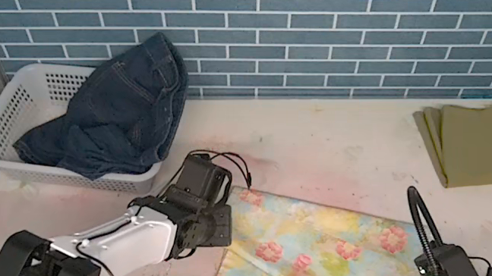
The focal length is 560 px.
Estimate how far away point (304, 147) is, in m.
1.159
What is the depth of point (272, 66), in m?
1.214
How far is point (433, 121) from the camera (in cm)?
118.0
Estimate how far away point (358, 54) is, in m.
1.185
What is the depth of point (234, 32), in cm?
114.3
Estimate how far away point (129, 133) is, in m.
1.110
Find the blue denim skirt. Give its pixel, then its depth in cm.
(128, 111), 116.5 cm
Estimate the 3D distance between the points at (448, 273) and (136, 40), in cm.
77.6
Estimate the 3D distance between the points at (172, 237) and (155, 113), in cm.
43.4
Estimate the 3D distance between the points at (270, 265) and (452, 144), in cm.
46.3
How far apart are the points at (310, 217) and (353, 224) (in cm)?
7.8
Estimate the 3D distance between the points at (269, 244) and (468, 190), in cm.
41.3
